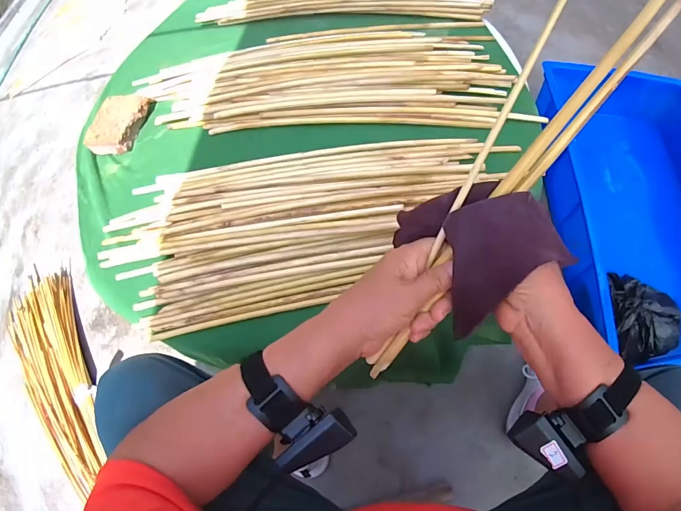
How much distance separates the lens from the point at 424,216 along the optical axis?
0.355 m

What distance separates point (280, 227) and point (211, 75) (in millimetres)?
355

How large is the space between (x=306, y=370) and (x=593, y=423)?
0.217 meters

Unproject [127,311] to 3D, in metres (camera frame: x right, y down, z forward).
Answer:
(-0.346, 0.078, 0.616)

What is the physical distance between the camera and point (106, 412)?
0.343 m

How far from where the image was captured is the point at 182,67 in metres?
0.758

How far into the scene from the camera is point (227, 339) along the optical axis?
0.601m

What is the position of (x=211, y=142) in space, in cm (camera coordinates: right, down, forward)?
(-22.7, -19.3, 69.3)

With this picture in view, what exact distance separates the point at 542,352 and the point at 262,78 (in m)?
0.635

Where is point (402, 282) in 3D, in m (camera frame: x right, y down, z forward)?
(0.047, 0.021, 0.324)

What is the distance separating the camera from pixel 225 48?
0.777m

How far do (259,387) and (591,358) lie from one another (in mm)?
249

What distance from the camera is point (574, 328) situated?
0.271 metres

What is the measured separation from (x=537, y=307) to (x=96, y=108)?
911mm

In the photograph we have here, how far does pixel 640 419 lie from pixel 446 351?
455 millimetres

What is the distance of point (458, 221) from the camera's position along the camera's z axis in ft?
1.052

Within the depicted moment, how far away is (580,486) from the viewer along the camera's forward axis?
282mm

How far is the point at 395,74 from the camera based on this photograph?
0.684 metres
